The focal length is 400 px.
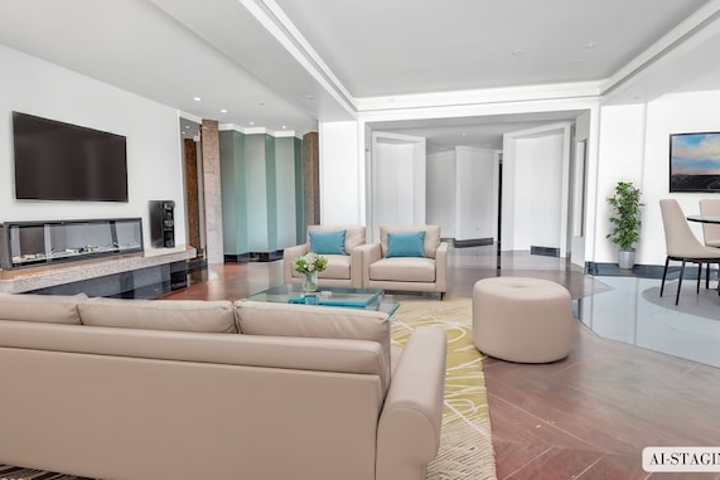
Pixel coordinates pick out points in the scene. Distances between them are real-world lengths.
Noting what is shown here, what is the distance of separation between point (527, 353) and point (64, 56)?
215 inches

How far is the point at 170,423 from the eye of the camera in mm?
1483

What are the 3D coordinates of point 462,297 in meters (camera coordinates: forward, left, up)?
(4.82, -1.24, -0.70)

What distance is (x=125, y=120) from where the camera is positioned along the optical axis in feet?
18.5

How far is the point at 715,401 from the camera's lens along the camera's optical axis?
2318 millimetres

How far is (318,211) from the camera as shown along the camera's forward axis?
30.8 ft

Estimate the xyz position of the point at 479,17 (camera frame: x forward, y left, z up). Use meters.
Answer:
(3.89, -1.20, 2.23)

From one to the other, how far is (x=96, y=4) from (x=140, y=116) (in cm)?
283

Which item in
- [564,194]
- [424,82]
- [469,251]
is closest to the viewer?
[424,82]

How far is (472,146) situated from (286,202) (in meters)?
5.31

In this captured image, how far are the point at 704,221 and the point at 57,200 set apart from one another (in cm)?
729

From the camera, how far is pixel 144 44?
13.4 ft

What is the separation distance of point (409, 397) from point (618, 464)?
1273 mm

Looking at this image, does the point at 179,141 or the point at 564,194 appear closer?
the point at 179,141

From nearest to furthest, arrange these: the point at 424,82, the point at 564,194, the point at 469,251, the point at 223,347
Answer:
the point at 223,347, the point at 424,82, the point at 564,194, the point at 469,251

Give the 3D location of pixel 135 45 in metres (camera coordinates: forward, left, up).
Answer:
(4.12, 2.34, 2.03)

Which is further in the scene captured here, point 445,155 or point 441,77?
point 445,155

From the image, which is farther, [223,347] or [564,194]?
[564,194]

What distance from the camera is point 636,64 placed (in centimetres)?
500

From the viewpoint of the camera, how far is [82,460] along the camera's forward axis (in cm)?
161

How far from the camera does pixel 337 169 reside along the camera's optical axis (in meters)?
7.36

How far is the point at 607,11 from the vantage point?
381 centimetres

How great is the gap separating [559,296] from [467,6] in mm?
2792
